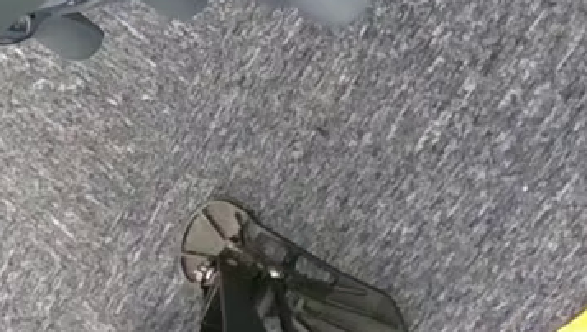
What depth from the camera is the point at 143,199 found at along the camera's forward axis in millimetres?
252

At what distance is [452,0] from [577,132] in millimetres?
48

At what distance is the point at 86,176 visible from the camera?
0.849ft

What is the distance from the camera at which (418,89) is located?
212 millimetres

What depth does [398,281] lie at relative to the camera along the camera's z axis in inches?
8.94

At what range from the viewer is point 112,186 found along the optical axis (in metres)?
0.255

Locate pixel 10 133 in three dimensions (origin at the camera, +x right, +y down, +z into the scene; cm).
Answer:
(-11.1, -1.3, 26.6)

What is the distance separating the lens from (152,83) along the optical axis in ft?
0.788

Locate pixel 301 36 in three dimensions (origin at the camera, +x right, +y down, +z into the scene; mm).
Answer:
(2, -39, 219)

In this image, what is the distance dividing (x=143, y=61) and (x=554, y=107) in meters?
0.127

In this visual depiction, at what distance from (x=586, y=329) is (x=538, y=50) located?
0.261 feet

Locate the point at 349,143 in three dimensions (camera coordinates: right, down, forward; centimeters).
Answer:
(1.6, -0.7, 22.2)

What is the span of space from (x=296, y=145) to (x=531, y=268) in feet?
0.253

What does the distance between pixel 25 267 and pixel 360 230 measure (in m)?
0.142

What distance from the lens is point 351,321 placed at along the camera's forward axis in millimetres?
225

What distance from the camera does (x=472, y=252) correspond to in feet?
0.713

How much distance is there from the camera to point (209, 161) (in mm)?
240

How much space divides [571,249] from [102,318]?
16.7 centimetres
